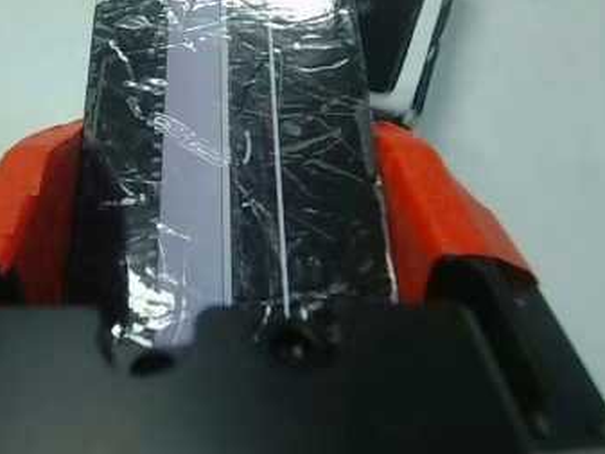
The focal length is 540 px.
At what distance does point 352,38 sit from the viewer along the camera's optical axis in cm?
12.0

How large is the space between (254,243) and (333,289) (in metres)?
0.017

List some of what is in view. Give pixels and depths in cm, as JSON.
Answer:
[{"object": "lid", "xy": [228, 113], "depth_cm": 11.3}, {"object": "box", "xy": [403, 9], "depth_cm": 19.5}]

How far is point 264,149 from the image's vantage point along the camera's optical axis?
0.360 ft

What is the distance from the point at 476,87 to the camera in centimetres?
20.5

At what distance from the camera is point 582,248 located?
173 millimetres

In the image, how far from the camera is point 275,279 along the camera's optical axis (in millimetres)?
99

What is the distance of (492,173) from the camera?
18.5 cm

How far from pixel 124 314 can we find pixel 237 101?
5.0 cm

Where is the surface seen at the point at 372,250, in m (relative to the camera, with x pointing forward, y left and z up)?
(0.102, -0.012, -0.004)

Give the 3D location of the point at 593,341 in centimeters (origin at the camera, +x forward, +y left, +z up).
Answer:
(15.8, -7.6, -3.0)

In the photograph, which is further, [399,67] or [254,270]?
[399,67]

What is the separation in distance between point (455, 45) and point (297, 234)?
0.146m

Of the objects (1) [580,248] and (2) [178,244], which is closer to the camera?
(2) [178,244]

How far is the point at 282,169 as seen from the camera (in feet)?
0.354

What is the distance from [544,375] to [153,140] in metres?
0.081

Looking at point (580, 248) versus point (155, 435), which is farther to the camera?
point (580, 248)

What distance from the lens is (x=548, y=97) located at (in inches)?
8.06
